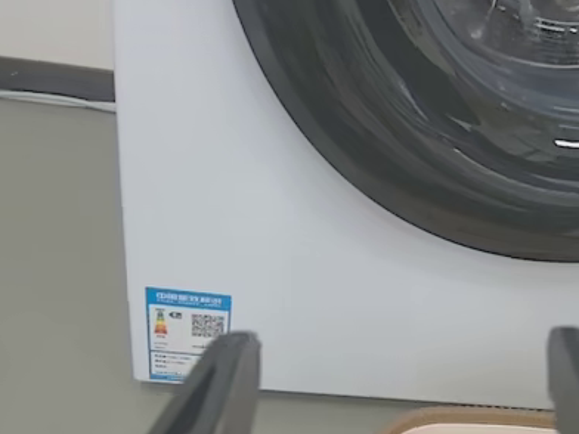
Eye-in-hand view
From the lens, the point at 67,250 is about 82.8 cm away.
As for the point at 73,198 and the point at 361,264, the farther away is the point at 73,198.
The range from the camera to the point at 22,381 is 67.9 cm.
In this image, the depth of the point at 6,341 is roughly 71.9 cm.
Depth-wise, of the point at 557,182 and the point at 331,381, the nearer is the point at 557,182.
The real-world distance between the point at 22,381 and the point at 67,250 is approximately 18.6 cm.
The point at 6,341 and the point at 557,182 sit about 52.7 cm from each other.
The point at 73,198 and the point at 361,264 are 46.7 cm apart.
